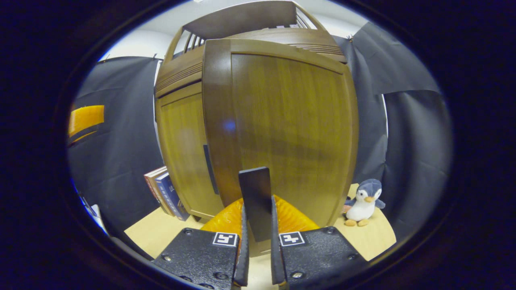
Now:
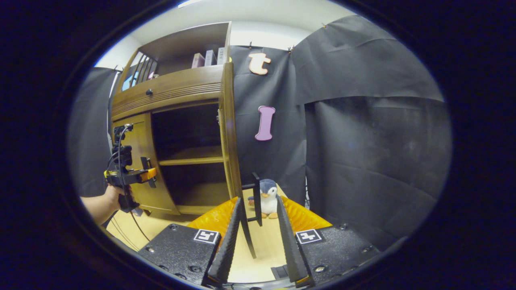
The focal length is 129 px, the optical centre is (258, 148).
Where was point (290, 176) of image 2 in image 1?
[366, 176]
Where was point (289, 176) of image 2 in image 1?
[365, 176]
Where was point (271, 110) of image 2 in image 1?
hidden
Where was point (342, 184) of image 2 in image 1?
[422, 185]
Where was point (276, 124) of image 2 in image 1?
[359, 115]
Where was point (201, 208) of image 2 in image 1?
hidden
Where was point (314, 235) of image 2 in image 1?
on the gripper
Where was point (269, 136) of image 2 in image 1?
hidden
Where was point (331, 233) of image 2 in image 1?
on the gripper
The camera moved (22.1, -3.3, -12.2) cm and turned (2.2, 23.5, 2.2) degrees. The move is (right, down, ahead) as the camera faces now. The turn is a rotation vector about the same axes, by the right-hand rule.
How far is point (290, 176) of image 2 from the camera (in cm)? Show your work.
In image 1: (366, 176)
Lens distortion: too large to triangulate
Estimated depth ≈ 115.4 cm
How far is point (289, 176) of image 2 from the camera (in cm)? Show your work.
In image 1: (365, 176)
Lens distortion: too large to triangulate
Estimated depth ≈ 115.8 cm
